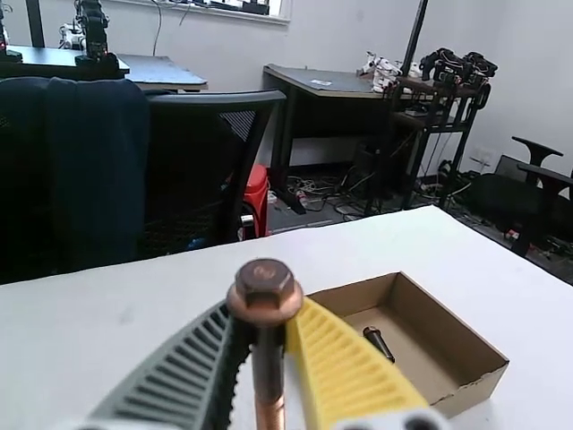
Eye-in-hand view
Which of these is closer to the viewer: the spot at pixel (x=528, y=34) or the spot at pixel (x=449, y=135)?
The spot at pixel (x=528, y=34).
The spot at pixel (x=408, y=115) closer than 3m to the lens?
Yes.
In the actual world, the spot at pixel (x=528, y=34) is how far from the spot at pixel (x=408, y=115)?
0.86m.
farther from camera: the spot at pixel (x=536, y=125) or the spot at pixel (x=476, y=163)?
The spot at pixel (x=476, y=163).
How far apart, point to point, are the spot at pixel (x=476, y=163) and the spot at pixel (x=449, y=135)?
0.26m.
